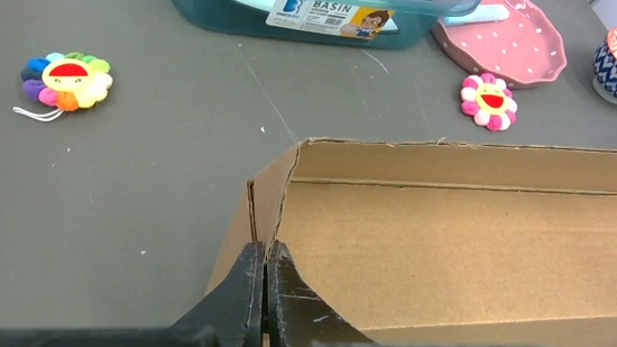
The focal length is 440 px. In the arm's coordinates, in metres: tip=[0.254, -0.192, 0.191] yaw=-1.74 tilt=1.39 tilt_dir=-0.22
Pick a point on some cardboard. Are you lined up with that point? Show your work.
Cardboard: pixel (431, 243)
Where the gripper would land, going straight down: (266, 254)
Gap right in the image ≈ 0.068 m
Gap up in the image ≈ 0.014 m
Image right, in the arm's axes = (cos(yaw), sin(yaw)) = (cos(-1.74), sin(-1.74)) = (-0.168, -0.986)
Image up, in the arm's axes = (-sin(yaw), cos(yaw)) = (0.986, -0.168)
Move = gap right · image right + gap up · image up = 0.068 · (-0.168, -0.986) + 0.014 · (0.986, -0.168) = (0.002, -0.069) m
Goal = tip + move = (0.254, -0.192) + (0.002, -0.069) = (0.256, -0.261) m
Distance to move = √(0.002² + (-0.069)²) = 0.069 m
Lined up (within 0.02 m)? 0.069 ≥ 0.02, so no
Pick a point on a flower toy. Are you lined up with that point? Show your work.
Flower toy: pixel (74, 80)
Where the gripper would land, going straight down: (266, 254)
Gap right in the image ≈ -0.123 m
Gap up in the image ≈ 0.205 m
Image right, in the arm's axes = (cos(yaw), sin(yaw)) = (cos(-1.74), sin(-1.74)) = (-0.168, -0.986)
Image up, in the arm's axes = (-sin(yaw), cos(yaw)) = (0.986, -0.168)
Move = gap right · image right + gap up · image up = -0.123 · (-0.168, -0.986) + 0.205 · (0.986, -0.168) = (0.223, 0.087) m
Goal = tip + move = (0.254, -0.192) + (0.223, 0.087) = (0.477, -0.105) m
Distance to move = √(0.223² + 0.087²) = 0.239 m
Lined up (within 0.02 m)? 0.239 ≥ 0.02, so no
